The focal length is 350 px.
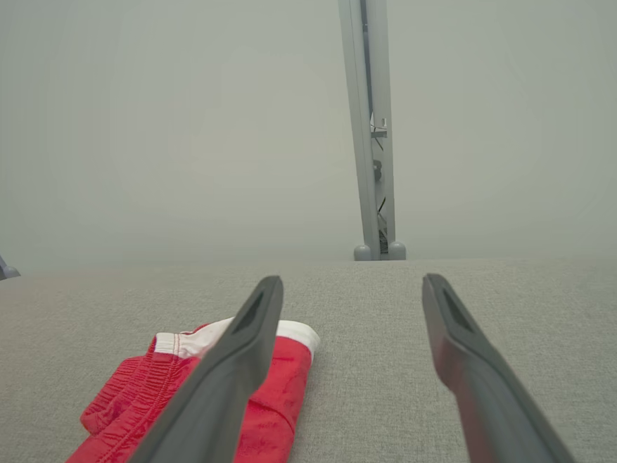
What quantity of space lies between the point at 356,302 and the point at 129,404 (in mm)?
224

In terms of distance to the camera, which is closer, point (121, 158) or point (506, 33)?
point (506, 33)

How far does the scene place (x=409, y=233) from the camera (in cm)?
73.2

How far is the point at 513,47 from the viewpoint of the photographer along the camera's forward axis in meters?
0.548

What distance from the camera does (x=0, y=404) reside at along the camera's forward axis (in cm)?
32.7

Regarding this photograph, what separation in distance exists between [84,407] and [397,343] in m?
0.278

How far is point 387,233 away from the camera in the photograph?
0.745 meters

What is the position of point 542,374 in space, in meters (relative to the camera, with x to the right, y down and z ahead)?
(0.187, 0.115, 0.251)

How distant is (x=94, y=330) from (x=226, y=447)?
416mm

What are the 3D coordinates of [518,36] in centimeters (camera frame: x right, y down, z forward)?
(33.9, -31.8, 54.0)

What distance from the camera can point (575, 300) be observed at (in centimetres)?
32.6

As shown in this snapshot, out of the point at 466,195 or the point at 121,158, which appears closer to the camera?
the point at 466,195

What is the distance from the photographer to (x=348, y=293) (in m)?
0.397

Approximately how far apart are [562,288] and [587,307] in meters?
0.037

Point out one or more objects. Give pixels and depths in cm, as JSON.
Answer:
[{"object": "garment", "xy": [123, 402], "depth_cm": 24.8}]

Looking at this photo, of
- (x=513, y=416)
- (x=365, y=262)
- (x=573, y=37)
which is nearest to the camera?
(x=513, y=416)

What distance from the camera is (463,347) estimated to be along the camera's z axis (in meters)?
0.076

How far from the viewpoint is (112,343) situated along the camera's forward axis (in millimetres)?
380
